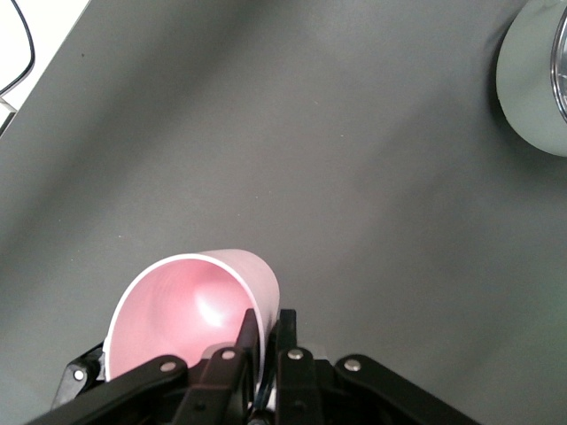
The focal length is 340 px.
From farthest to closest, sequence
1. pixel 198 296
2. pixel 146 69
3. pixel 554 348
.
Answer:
pixel 554 348, pixel 146 69, pixel 198 296

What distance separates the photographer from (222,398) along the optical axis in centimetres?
8.9

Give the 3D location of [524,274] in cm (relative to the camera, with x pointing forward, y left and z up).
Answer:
(55.6, -39.1, -10.0)

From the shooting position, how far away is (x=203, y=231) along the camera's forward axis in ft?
1.86

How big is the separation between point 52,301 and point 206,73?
48.7 centimetres

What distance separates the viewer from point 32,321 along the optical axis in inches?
24.53

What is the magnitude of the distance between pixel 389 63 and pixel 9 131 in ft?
1.97

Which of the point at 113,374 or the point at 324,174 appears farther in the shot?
the point at 324,174

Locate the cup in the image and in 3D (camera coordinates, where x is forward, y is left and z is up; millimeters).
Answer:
(186,310), at (198, 58, -56)

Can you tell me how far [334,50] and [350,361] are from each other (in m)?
0.48

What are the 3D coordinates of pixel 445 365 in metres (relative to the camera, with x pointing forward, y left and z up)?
(0.600, -0.281, -0.268)

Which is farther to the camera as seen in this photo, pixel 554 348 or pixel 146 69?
pixel 554 348

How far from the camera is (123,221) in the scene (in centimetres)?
57.0

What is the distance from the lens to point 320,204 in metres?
0.55

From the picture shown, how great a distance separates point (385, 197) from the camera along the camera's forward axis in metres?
0.54

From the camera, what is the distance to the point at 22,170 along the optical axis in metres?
0.56

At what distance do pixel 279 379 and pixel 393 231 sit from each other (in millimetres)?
481

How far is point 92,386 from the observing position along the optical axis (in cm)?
16.6
